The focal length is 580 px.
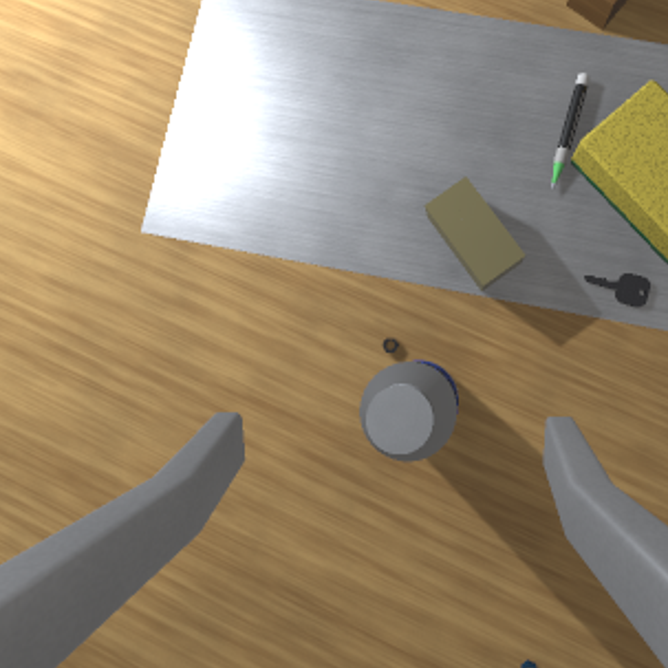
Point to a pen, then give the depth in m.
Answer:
(569, 126), 0.362 m

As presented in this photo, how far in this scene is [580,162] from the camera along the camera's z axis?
0.352 meters

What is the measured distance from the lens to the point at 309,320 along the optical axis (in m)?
0.406

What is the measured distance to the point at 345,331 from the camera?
1.313 ft

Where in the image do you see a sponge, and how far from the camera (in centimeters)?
[664,173], 31.9 centimeters

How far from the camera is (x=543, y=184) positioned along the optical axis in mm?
373

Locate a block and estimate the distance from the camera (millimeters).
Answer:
(475, 234), 350 millimeters

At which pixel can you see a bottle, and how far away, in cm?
[408,411], 26.0 cm

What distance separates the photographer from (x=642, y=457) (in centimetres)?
35.4

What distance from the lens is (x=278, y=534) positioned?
405mm

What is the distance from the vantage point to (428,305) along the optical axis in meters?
0.388

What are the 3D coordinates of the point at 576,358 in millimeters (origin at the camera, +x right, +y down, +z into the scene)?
(160, 16, 365)

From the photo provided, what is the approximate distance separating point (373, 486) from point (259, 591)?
3.87 inches

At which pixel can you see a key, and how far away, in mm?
[625,287], 356 mm

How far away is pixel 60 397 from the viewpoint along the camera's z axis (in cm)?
44.3

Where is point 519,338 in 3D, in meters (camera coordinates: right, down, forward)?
(0.124, 0.003, 0.374)
